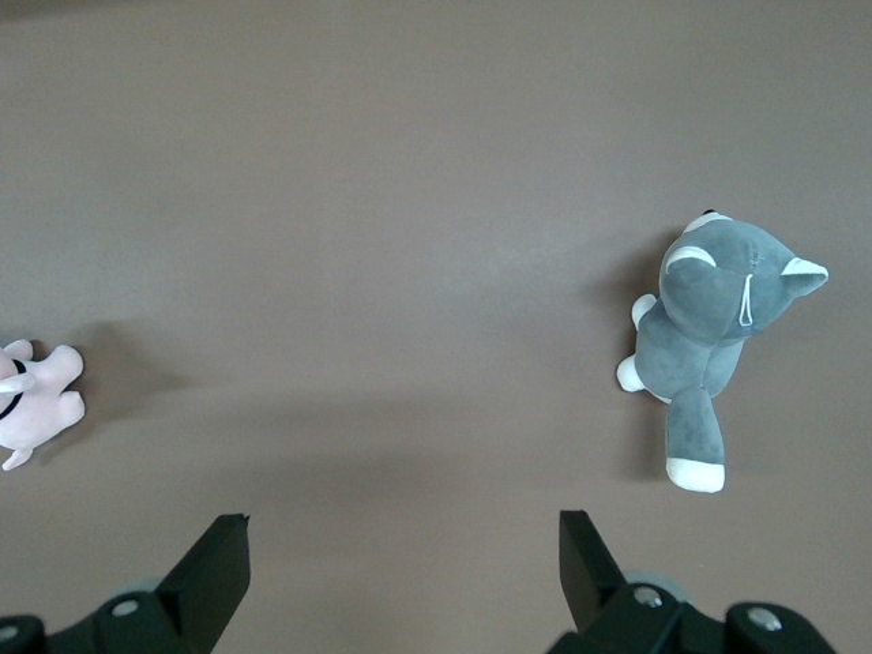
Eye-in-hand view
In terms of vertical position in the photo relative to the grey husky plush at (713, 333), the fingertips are further down.
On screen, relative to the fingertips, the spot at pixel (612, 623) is lower.
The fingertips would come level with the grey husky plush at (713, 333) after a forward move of 32.6 cm.
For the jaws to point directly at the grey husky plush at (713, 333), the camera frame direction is up.
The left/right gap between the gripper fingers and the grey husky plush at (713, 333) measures 26.9 cm right.
